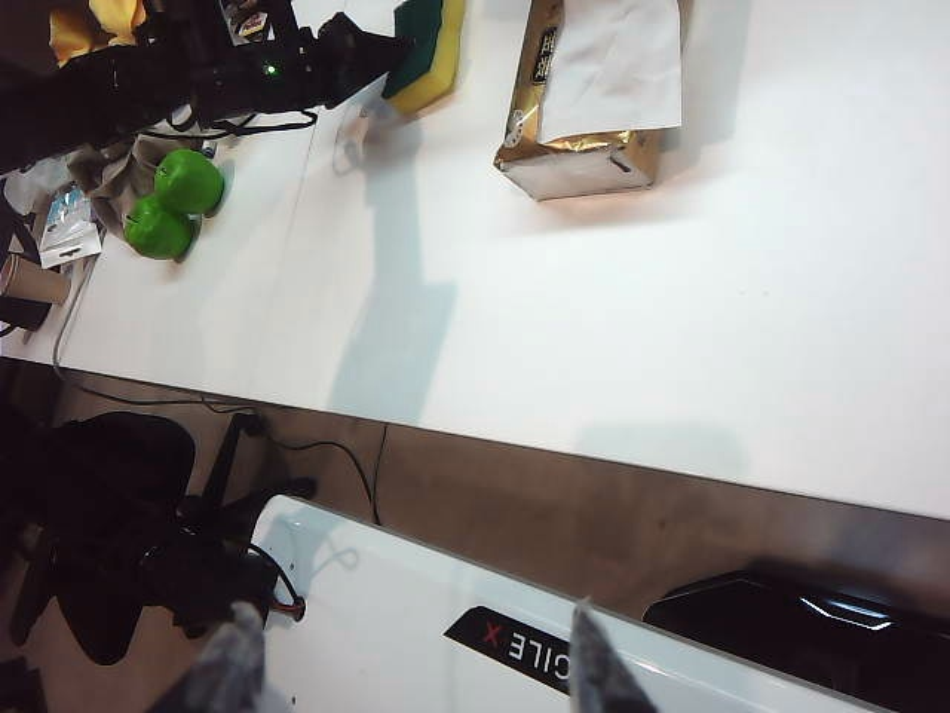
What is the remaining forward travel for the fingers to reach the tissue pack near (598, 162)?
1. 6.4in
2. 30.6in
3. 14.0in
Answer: 3
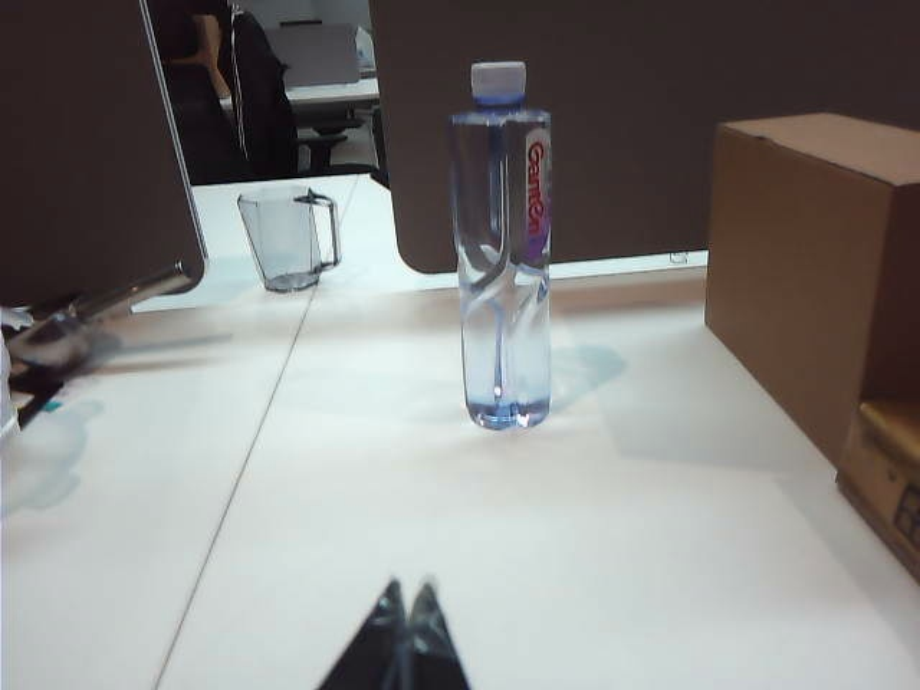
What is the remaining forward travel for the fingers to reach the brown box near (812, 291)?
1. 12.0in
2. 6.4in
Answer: 1
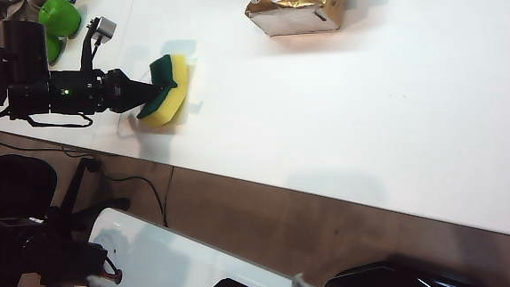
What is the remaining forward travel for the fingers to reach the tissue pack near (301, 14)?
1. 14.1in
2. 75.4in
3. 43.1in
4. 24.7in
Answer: 1
